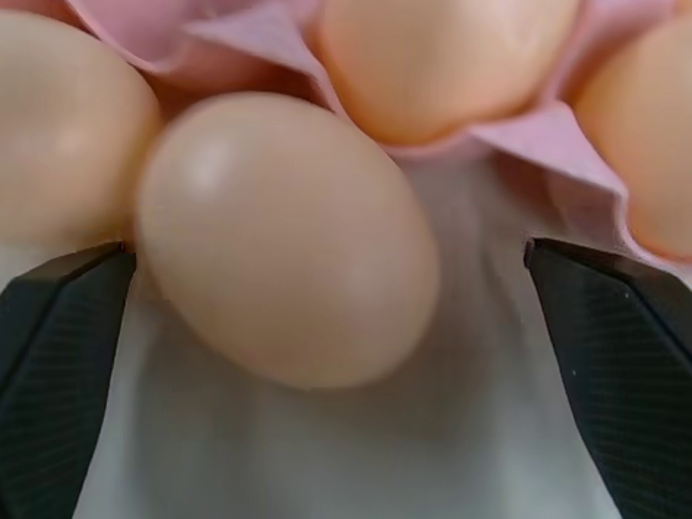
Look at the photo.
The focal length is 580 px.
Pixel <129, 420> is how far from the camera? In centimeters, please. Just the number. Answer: 9
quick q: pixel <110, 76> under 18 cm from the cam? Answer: Yes
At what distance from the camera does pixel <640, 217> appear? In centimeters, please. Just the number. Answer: 9
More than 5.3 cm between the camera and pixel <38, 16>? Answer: Yes
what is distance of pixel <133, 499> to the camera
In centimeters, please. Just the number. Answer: 9
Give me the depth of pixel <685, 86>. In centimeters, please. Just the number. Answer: 8
